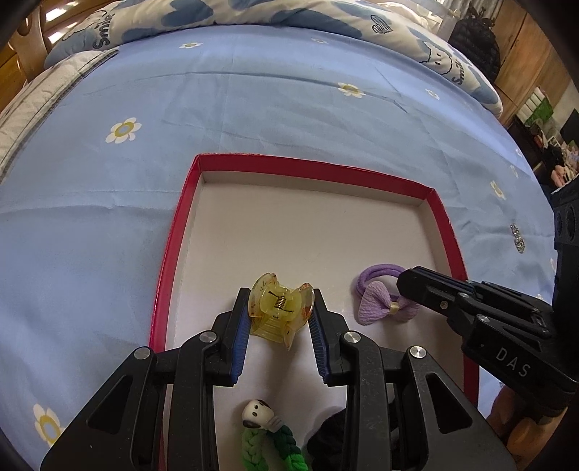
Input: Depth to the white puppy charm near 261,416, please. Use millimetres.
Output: The white puppy charm near 261,416 sits about 89 mm away.
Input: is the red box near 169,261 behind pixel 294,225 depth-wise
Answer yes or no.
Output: No
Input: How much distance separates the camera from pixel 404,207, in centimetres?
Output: Depth: 18.7 cm.
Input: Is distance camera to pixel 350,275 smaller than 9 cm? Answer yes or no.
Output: No
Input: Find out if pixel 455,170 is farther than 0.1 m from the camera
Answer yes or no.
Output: Yes
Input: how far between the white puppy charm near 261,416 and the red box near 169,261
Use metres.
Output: Around 0.099 m.
